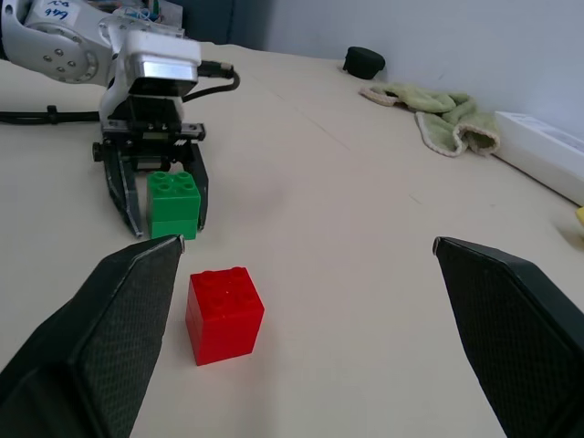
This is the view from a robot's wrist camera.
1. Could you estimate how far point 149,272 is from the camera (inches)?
3.1
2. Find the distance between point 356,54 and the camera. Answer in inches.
33.4
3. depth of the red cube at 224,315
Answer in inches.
6.7
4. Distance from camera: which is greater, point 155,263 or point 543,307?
point 155,263
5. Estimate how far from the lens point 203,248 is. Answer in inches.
10.1
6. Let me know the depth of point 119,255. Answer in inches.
3.0
